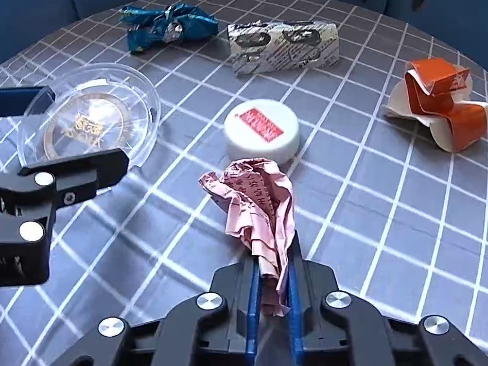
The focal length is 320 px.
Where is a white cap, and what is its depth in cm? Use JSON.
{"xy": [259, 129], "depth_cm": 15.6}
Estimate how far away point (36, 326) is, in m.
0.10
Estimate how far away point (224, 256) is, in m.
0.13
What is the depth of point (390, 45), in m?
0.24
